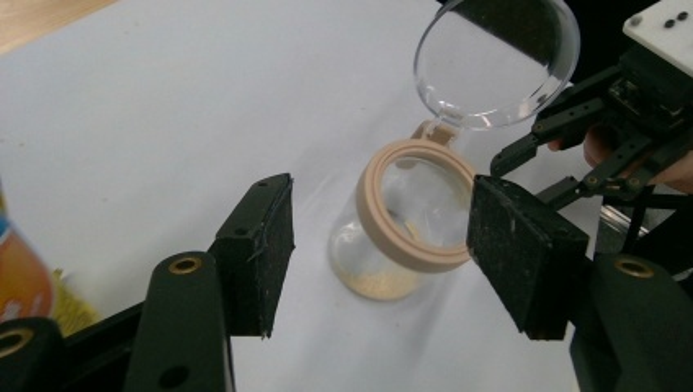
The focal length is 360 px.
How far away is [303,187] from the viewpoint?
0.944ft

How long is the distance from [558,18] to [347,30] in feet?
0.883

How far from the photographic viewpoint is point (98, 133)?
0.865 feet

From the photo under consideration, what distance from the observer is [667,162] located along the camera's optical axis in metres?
0.222

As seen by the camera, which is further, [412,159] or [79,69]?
[79,69]

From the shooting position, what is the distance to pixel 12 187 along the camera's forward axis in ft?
0.757

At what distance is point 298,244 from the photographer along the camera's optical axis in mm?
264

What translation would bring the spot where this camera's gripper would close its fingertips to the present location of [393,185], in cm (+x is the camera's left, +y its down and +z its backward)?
(-3.1, -1.2, -19.9)

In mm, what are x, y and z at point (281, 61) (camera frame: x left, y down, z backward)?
(63, -132, -346)

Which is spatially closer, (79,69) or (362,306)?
(362,306)

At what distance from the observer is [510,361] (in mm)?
265

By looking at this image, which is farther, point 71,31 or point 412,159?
point 71,31

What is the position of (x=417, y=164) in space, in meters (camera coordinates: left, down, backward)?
(-0.044, -0.020, -0.223)

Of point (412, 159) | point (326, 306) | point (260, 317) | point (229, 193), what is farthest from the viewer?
point (229, 193)

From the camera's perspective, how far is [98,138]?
0.262m

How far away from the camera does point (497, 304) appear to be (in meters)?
0.284

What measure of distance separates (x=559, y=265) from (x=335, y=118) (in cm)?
27.9

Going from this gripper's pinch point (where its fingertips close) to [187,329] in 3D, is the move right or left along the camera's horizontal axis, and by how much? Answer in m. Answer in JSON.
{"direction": "left", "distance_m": 0.035}

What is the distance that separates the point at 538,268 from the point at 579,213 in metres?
0.344

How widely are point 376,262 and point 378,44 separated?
0.252 meters

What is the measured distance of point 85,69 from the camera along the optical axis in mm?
286

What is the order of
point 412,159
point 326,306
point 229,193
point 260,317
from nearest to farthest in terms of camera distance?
point 260,317, point 412,159, point 326,306, point 229,193

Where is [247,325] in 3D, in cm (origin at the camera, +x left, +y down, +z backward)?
(2.2, 2.8, -7.7)

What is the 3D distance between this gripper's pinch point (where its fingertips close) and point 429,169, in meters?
0.123

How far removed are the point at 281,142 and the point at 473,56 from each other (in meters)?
0.169

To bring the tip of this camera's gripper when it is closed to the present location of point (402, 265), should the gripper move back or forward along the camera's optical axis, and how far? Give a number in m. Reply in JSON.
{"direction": "forward", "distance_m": 0.078}

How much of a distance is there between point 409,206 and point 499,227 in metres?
0.218
